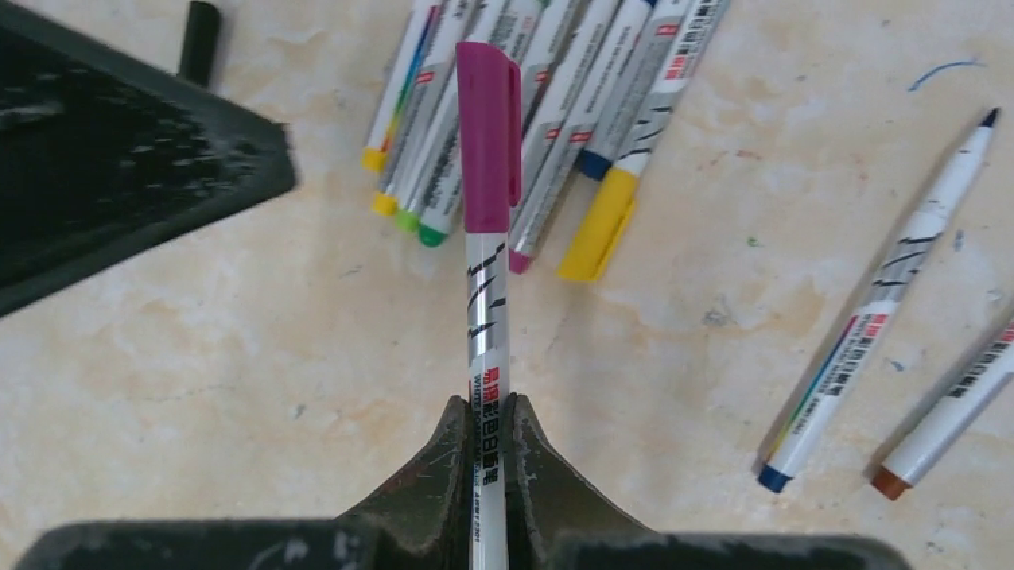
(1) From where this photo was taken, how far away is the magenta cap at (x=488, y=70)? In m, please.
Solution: 0.127
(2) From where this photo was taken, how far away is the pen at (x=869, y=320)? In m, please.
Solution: 0.183
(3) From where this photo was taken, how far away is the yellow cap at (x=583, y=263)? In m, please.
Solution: 0.203
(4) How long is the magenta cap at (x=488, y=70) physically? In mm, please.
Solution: 41
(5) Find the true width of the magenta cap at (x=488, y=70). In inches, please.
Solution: 0.5
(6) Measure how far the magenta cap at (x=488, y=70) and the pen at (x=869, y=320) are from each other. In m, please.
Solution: 0.142
